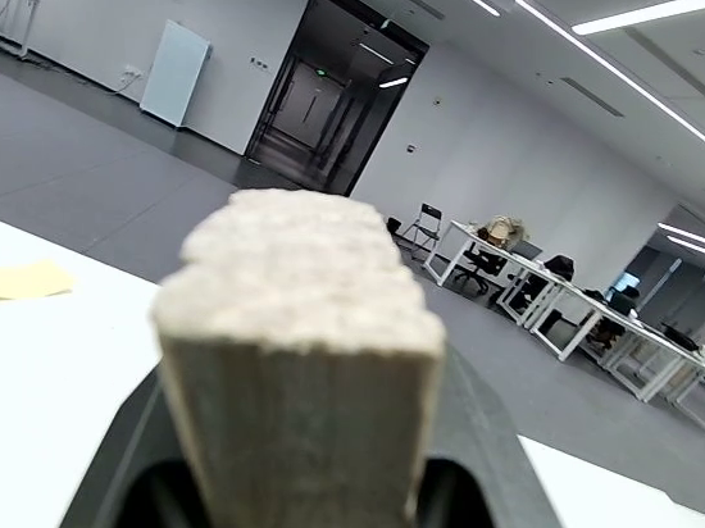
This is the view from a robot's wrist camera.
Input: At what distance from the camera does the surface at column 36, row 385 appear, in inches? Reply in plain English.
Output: The distance between the lens and the surface at column 36, row 385 is 10.9 inches.
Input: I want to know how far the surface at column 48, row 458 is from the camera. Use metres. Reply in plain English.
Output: Along the camera's viewing axis, the surface at column 48, row 458 is 0.237 metres out.
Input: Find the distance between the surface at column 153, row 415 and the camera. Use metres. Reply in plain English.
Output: The depth of the surface at column 153, row 415 is 0.057 metres.
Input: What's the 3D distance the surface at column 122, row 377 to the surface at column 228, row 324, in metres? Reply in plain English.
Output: From the surface at column 122, row 377 to the surface at column 228, row 324 it is 0.346 metres.
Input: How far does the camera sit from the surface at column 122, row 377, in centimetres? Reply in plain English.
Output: The depth of the surface at column 122, row 377 is 32.3 centimetres.
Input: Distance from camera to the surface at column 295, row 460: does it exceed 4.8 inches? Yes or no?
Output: No.
